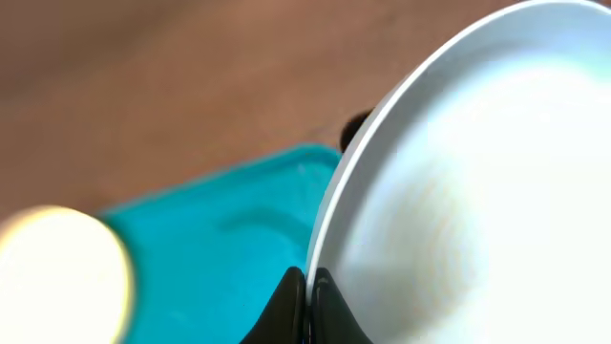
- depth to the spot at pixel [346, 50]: 34 cm
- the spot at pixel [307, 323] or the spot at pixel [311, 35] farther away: The spot at pixel [311, 35]
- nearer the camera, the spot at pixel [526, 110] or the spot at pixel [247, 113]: The spot at pixel [526, 110]
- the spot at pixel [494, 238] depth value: 13 cm
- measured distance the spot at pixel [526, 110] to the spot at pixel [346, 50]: 24 cm
